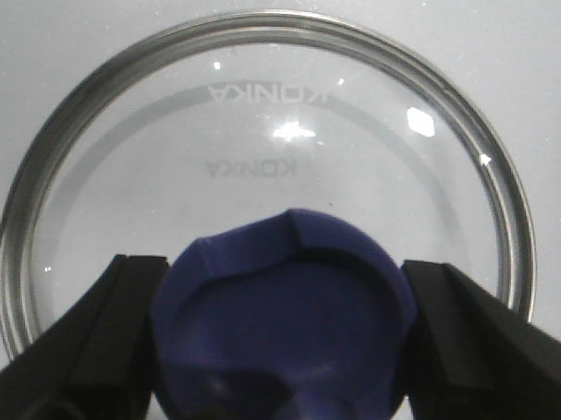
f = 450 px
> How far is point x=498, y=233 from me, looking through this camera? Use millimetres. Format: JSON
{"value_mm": 153}
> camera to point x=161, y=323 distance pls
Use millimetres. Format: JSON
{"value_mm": 86}
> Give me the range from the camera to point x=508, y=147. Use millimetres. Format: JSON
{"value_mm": 179}
